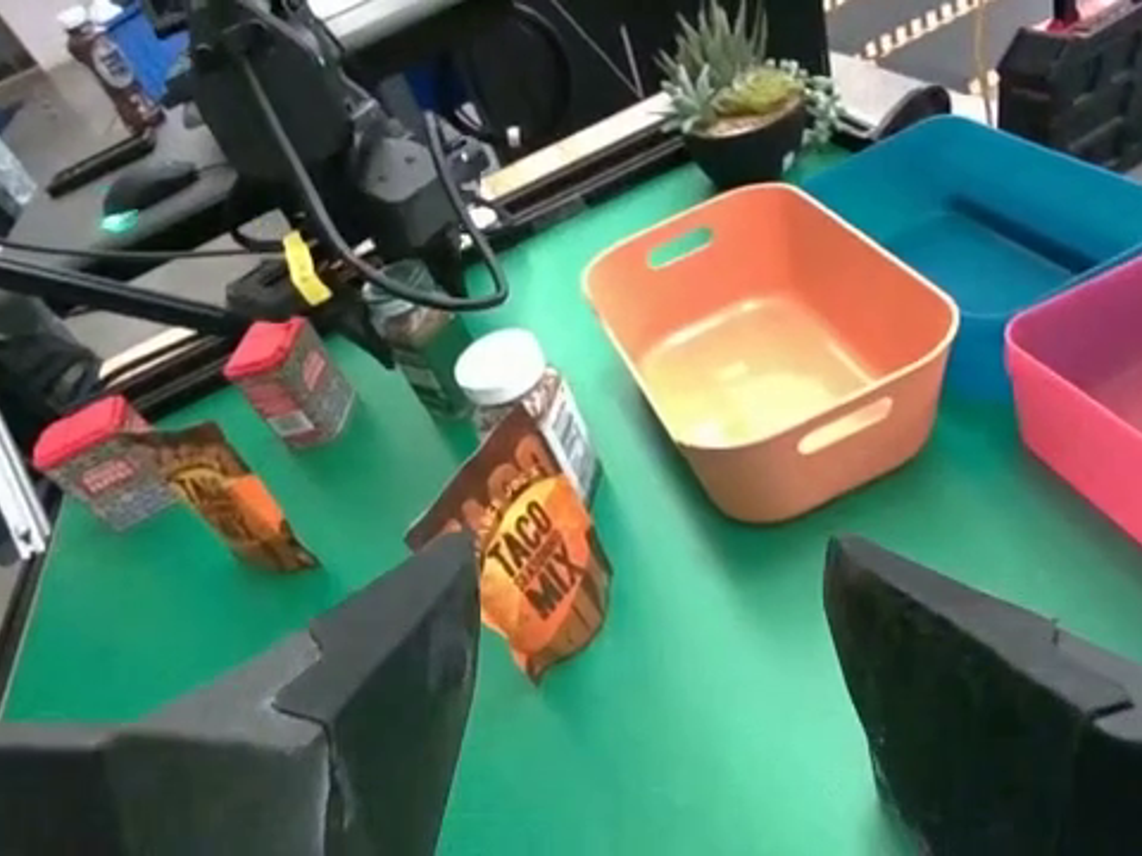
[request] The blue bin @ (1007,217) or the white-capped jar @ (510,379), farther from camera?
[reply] The blue bin.
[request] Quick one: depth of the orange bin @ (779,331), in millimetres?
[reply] Approx. 510 mm.
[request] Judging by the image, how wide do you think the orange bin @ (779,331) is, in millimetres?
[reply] Approx. 169 mm.
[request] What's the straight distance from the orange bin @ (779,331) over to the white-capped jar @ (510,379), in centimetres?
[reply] Approx. 20.9 cm.
